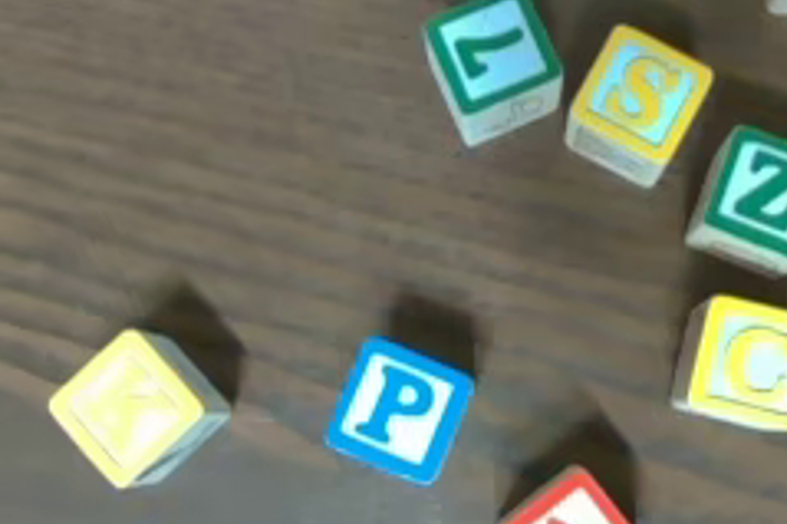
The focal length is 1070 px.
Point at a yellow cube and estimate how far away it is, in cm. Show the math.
Pixel: (745, 374)
Opposite edges: (733, 420), (761, 305)
Apparent span = √((761 - 733)² + (420 - 305)²) = 118 px
True span ≈ 3.1 cm
Depth = focal length × true span / apparent span = 1070 × 3.1 / 118 = 28.1 cm
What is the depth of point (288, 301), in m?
0.310
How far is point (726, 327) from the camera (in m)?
0.279
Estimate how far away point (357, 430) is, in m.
0.274
